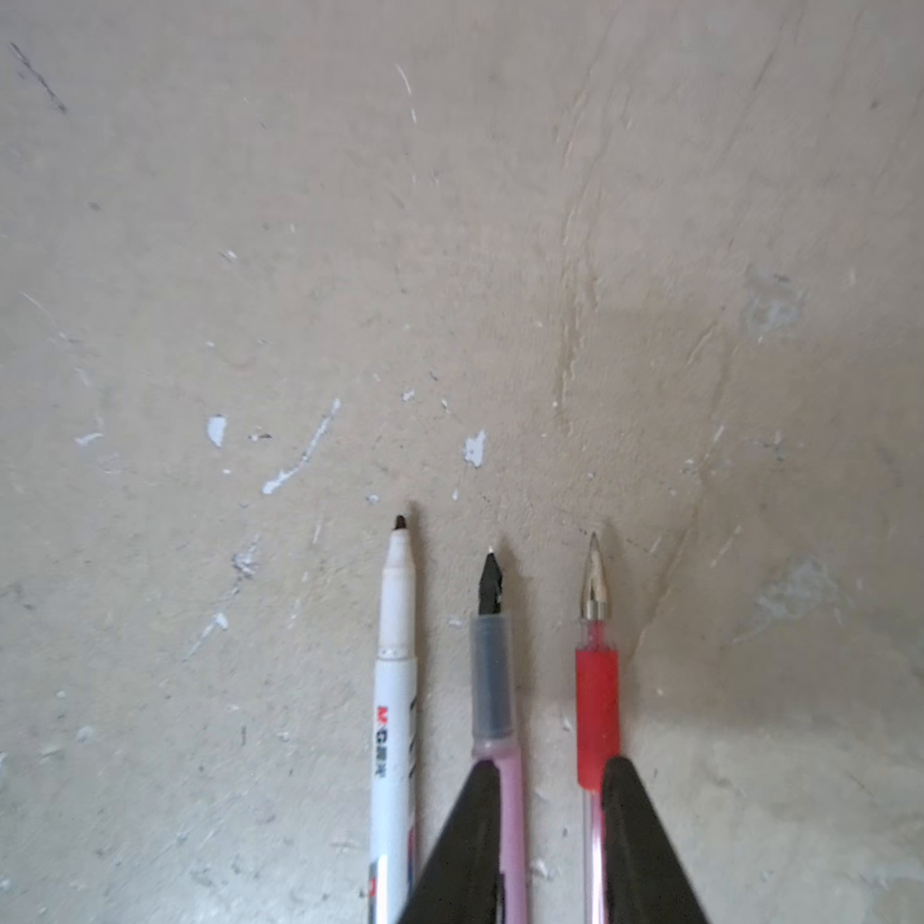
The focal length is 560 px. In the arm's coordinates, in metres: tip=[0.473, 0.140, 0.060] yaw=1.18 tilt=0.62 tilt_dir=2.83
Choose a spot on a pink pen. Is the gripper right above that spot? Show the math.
Pink pen: at (495, 678)
Where the gripper would land: (556, 727)
Gap right in the picture ≈ -0.014 m
Gap up in the picture ≈ 0.013 m
Picture right, in the arm's axes = (cos(yaw), sin(yaw)) = (cos(1.18), sin(1.18)) = (0.381, 0.925)
Picture up, in the arm's axes = (-sin(yaw), cos(yaw)) = (-0.925, 0.381)
Move = gap right × picture right + gap up × picture up = -0.014 × (0.381, 0.925) + 0.013 × (-0.925, 0.381) = (-0.017, -0.008) m
Goal = tip + move = (0.473, 0.140) + (-0.017, -0.008) = (0.456, 0.132) m
Length of the move = √((-0.017)² + (-0.008)²) = 0.019 m
Lined up (within 0.02 m)? 0.019 < 0.02, so yes
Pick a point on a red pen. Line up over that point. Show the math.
Red pen: at (598, 687)
Where the gripper would land: (556, 727)
Gap right in the picture ≈ 0.011 m
Gap up in the picture ≈ 0.011 m
Picture right, in the arm's axes = (cos(yaw), sin(yaw)) = (cos(1.18), sin(1.18)) = (0.381, 0.925)
Picture up, in the arm's axes = (-sin(yaw), cos(yaw)) = (-0.925, 0.381)
Move = gap right × picture right + gap up × picture up = 0.011 × (0.381, 0.925) + 0.011 × (-0.925, 0.381) = (-0.006, 0.014) m
Goal = tip + move = (0.473, 0.140) + (-0.006, 0.014) = (0.467, 0.154) m
Length of the move = √((-0.006)² + 0.014²) = 0.015 m
Lined up already (within 0.02 m)? 0.015 < 0.02, so yes
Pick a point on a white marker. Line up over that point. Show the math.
White marker: at (394, 671)
Where the gripper would land: (556, 727)
Gap right in the picture ≈ -0.038 m
Gap up in the picture ≈ 0.014 m
Picture right, in the arm's axes = (cos(yaw), sin(yaw)) = (cos(1.18), sin(1.18)) = (0.381, 0.925)
Picture up, in the arm's axes = (-sin(yaw), cos(yaw)) = (-0.925, 0.381)
Move = gap right × picture right + gap up × picture up = -0.038 × (0.381, 0.925) + 0.014 × (-0.925, 0.381) = (-0.027, -0.030) m
Goal = tip + move = (0.473, 0.140) + (-0.027, -0.030) = (0.446, 0.110) m
Length of the move = √((-0.027)² + (-0.030)²) = 0.040 m
Lined up already (within 0.02 m)? 0.040 ≥ 0.02, so no
